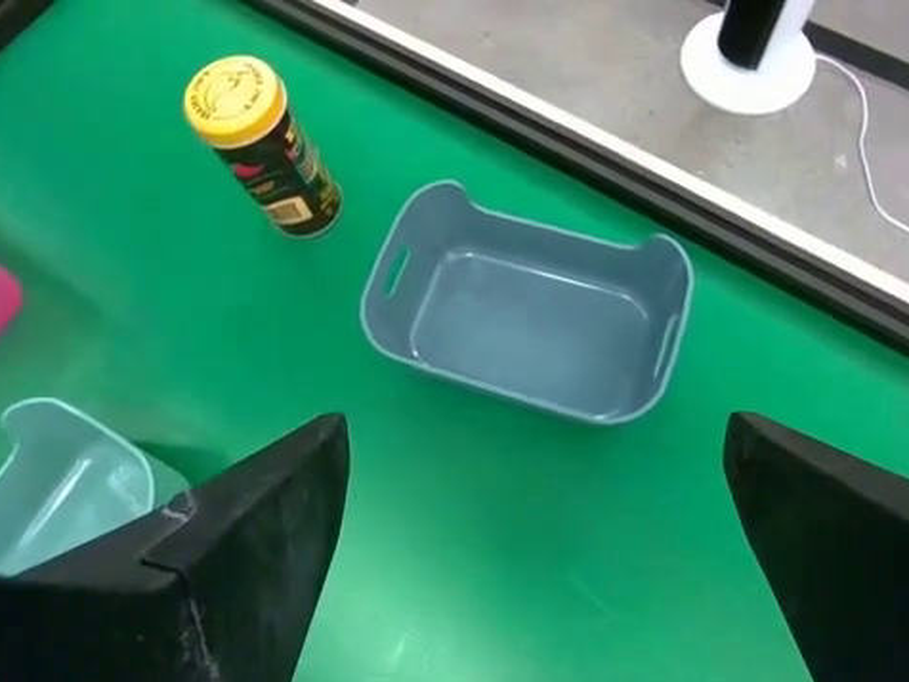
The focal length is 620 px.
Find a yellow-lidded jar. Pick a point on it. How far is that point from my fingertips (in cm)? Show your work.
Where the fingertips would meet: pixel (554, 447), depth ≈ 10.9 cm
Yellow-lidded jar: pixel (235, 102), depth ≈ 30.5 cm
Forward = object depth − fingertip depth = 30.5 − 10.9 = 19.6 cm
Right of the fingertips ≈ -13.9 cm
Down from the fingertips ≈ -13.7 cm
Distance = √(forward² + right² + down²) = √(19.6² + (-13.9)² + (-13.7)²) = 27.7 cm
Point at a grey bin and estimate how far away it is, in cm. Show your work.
Position in the image: (531, 312)
Edge pixels: (502, 396), (545, 226)
Size in the image = √((545 − 502)² + (396 − 226)²) = 175 px
Real size ≈ 9.9 cm
Distance = focal length × real size / size in the image = 620 × 9.9 / 175 = 35.1 cm
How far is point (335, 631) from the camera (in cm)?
32.1
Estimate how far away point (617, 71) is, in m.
1.468
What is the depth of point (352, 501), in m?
0.343
